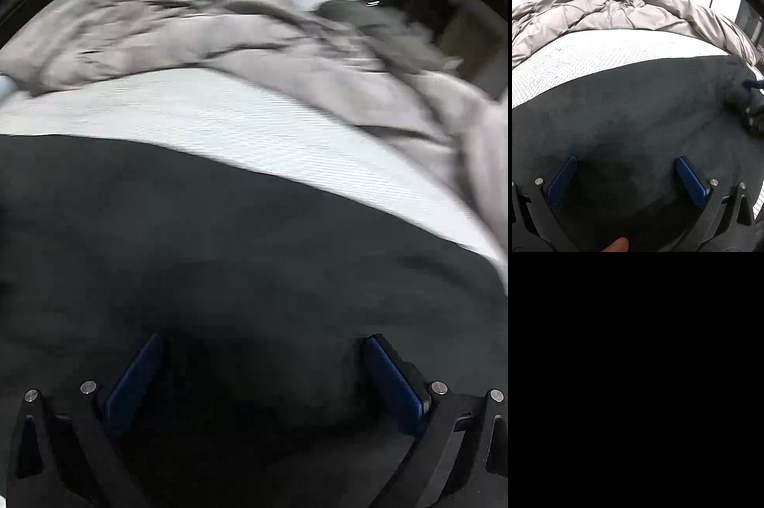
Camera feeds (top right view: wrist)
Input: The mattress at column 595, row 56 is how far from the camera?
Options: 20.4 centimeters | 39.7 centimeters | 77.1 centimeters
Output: 20.4 centimeters
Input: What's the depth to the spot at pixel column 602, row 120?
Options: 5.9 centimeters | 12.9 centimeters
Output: 12.9 centimeters
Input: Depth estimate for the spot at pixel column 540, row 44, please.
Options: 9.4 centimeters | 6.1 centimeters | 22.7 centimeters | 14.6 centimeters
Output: 22.7 centimeters
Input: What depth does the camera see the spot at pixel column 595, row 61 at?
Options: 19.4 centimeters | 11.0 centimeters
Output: 19.4 centimeters
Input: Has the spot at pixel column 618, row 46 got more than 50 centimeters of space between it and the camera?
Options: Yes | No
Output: No
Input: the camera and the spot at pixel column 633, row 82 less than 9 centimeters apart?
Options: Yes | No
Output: No
